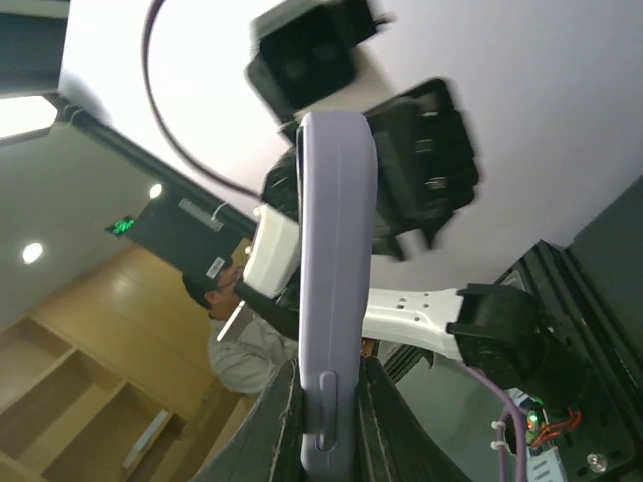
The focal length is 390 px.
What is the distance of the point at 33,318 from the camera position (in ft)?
11.76

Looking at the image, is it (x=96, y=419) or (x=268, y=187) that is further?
(x=96, y=419)

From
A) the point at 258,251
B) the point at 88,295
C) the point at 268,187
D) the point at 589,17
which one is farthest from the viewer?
the point at 88,295

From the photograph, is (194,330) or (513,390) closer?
(513,390)

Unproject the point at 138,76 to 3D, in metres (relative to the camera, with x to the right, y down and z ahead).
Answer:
(-0.329, -0.304, 0.715)

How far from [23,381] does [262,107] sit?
3.71 metres

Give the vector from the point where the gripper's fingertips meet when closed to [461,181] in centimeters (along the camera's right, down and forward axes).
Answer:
(7.6, -6.6, 11.8)

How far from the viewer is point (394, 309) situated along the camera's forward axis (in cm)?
45.0

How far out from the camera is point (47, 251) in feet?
11.57

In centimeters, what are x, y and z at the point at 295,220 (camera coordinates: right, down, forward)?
(-2.1, -2.1, 38.5)

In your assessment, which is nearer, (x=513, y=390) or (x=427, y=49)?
(x=513, y=390)

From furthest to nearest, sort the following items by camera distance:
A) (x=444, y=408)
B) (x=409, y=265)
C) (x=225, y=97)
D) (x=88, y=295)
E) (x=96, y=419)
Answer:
(x=88, y=295)
(x=96, y=419)
(x=409, y=265)
(x=225, y=97)
(x=444, y=408)

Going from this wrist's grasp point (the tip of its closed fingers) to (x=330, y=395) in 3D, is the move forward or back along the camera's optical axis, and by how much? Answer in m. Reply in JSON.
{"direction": "back", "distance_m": 0.020}

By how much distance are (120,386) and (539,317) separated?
3861 millimetres

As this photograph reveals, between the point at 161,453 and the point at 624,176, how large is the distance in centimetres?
369.3

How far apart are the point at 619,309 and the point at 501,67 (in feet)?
1.20

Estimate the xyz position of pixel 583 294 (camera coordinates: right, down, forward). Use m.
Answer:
(0.348, 0.069, 0.509)

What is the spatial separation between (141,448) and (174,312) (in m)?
1.17

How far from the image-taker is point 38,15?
2.02m

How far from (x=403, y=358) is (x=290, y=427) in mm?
907

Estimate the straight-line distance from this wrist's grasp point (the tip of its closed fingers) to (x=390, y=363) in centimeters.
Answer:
93.3

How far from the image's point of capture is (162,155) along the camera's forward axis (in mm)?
784

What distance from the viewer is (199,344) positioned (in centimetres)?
370.6

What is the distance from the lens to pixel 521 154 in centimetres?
62.2

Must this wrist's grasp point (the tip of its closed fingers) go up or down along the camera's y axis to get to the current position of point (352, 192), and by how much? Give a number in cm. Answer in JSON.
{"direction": "up", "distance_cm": 4.2}

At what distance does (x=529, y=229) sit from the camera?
2.225 feet

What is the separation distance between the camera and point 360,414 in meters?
0.07
